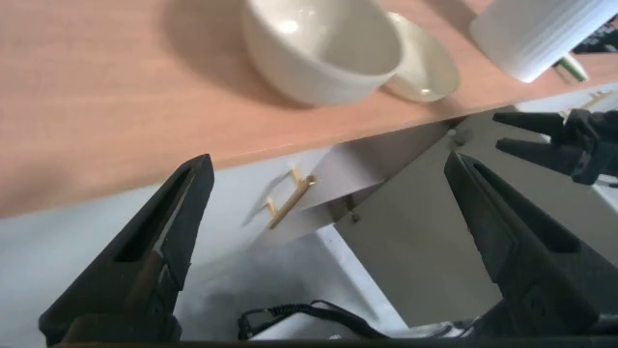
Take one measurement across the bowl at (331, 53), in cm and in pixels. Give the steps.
True span ≈ 13.5 cm
Edge pixels: (248, 53), (403, 53)
Span in pixels = 403 - 248 = 155 px
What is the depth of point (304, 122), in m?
0.282
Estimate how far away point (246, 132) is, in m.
0.247
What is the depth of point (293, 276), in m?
1.007
